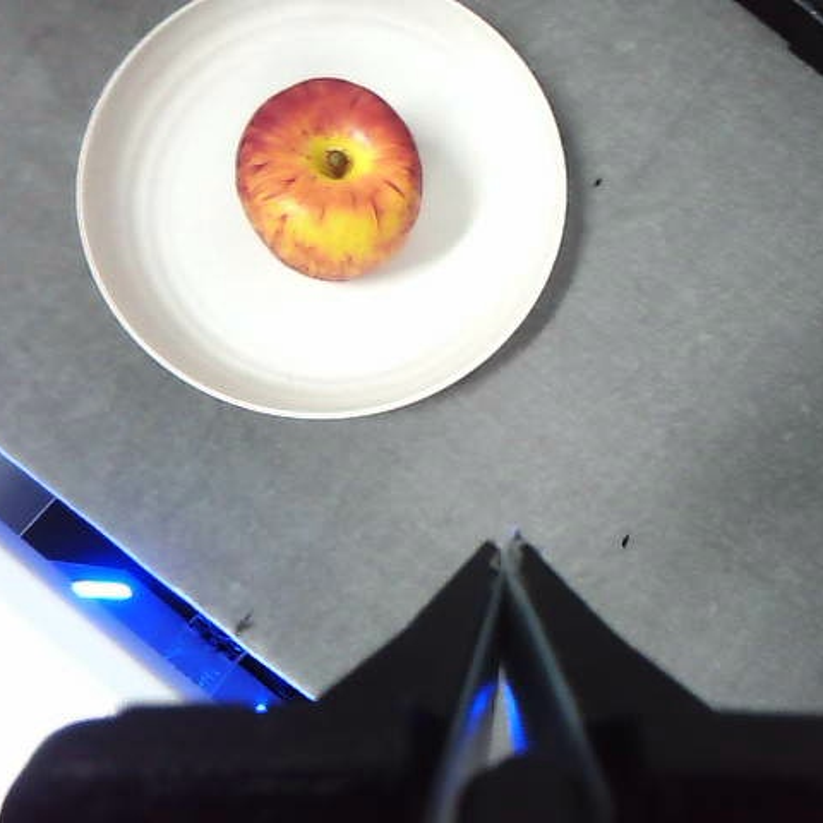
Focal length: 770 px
Prompt: Which direction of camera yaw, left or right, would bring the plate at [278, 342] closer to the middle of the image?
Response: left

Prompt: Suppose the image is mirrored so that its left and right trade places. Is the plate at [278, 342] then on the right or left side?
Response: right

